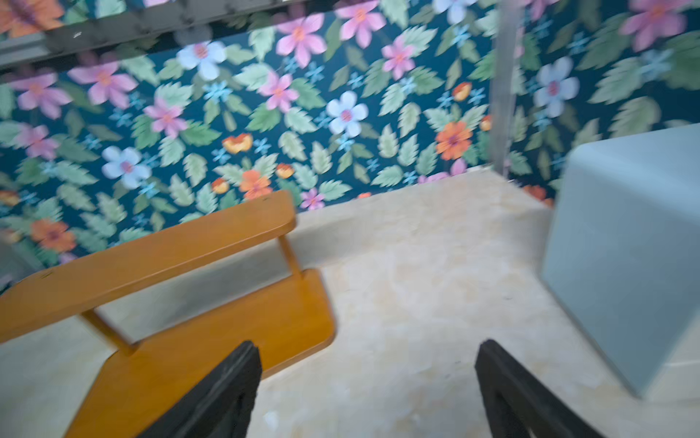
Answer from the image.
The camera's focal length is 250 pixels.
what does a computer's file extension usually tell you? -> the type of file
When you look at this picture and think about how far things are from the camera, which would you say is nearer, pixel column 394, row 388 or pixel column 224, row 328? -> Pixel column 394, row 388.
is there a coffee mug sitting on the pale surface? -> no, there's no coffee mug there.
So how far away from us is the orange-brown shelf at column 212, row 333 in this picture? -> Approximately 33.5 centimetres.
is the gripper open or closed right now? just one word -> open
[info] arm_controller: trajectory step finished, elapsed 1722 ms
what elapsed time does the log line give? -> 1722 ms
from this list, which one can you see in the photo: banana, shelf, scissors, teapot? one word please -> shelf
